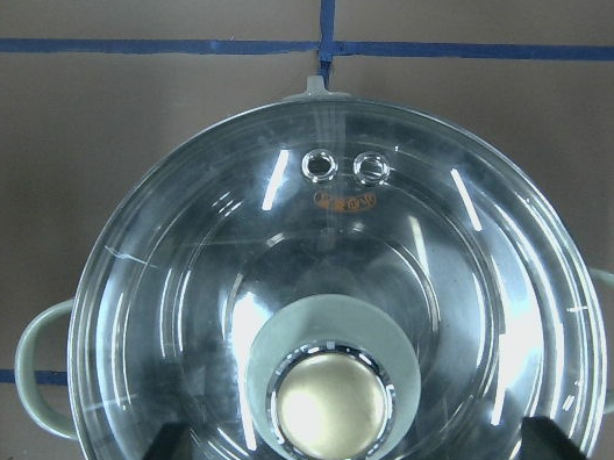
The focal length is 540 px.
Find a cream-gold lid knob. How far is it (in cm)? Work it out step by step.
Location: (332, 408)
Edges: (292, 368), (369, 445)
Span in pixels = √((369 − 292)² + (445 − 368)²) = 109 px
Physical span ≈ 3.7 cm
Distance from the camera = focal length × physical span ÷ span in pixels = 540 × 3.7 ÷ 109 = 18.3 cm
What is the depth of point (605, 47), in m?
0.364
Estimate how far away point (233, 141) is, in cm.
24.9
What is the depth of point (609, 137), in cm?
36.6
